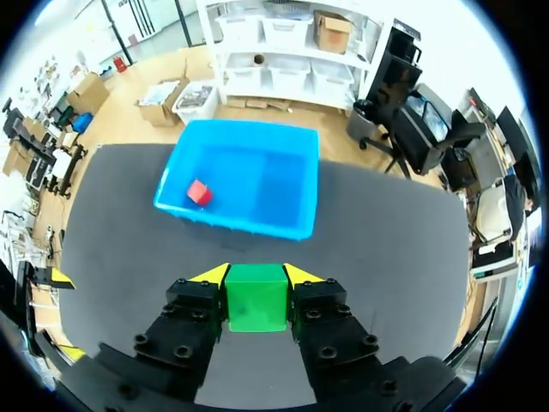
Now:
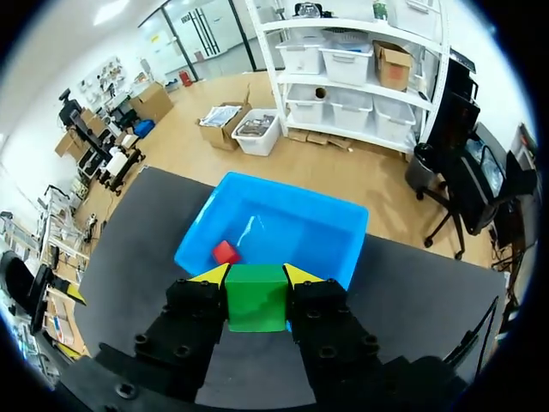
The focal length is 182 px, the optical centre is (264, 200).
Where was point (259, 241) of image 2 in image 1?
[226, 178]
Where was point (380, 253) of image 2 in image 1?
[335, 172]
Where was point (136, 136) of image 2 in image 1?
[76, 133]
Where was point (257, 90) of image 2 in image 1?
[194, 64]
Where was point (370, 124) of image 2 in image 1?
[308, 85]
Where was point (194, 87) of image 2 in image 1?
[128, 71]
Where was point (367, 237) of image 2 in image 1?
[321, 161]
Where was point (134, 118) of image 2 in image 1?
[72, 115]
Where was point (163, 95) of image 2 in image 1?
[99, 85]
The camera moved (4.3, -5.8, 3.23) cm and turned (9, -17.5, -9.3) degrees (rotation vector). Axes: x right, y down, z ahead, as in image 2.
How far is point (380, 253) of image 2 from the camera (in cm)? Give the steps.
In image 1: (335, 172)
Lens distortion: too large to triangulate
Depth: about 22.9 cm
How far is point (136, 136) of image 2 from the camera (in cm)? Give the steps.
In image 1: (76, 133)
Lens distortion: too large to triangulate
Depth: about 222.2 cm
